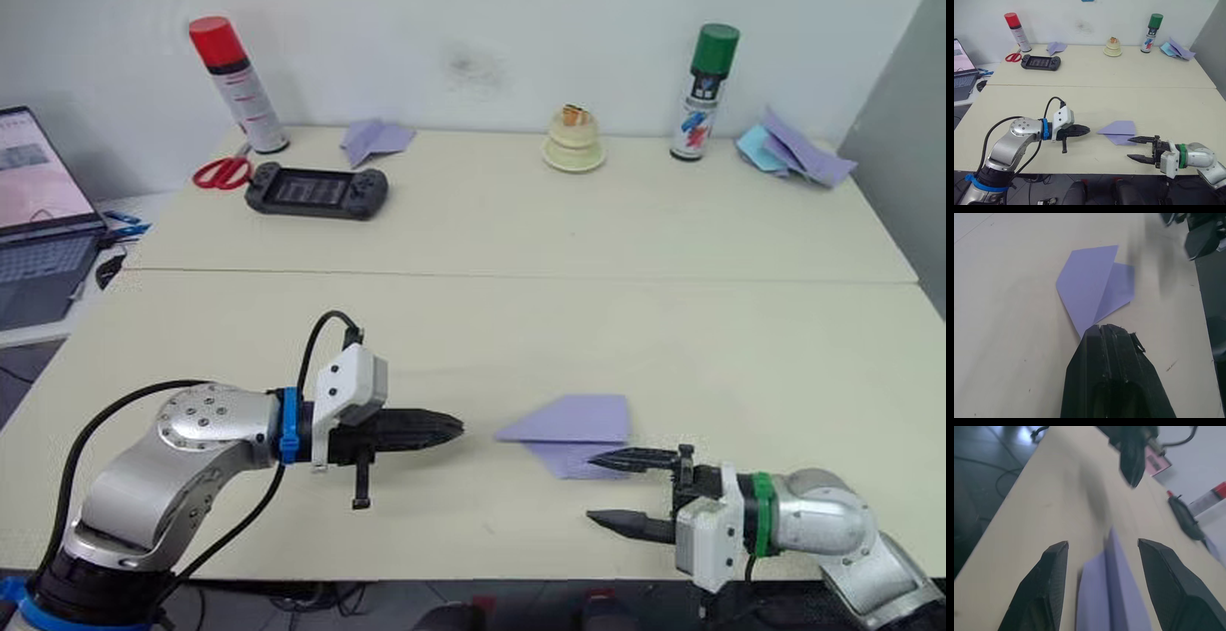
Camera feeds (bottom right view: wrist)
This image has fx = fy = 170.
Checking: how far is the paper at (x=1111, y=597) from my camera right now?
around 167 mm

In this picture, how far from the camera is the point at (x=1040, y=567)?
around 71 mm

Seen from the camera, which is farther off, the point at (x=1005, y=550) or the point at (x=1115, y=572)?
the point at (x=1115, y=572)

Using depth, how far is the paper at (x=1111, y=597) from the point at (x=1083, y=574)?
around 36 mm

